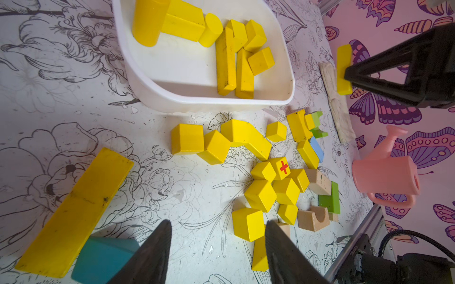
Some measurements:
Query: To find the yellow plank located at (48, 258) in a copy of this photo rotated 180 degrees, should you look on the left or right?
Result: right
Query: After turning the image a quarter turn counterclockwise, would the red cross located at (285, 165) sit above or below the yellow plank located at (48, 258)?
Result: above
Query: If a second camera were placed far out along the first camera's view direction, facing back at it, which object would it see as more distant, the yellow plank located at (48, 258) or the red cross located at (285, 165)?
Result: the yellow plank
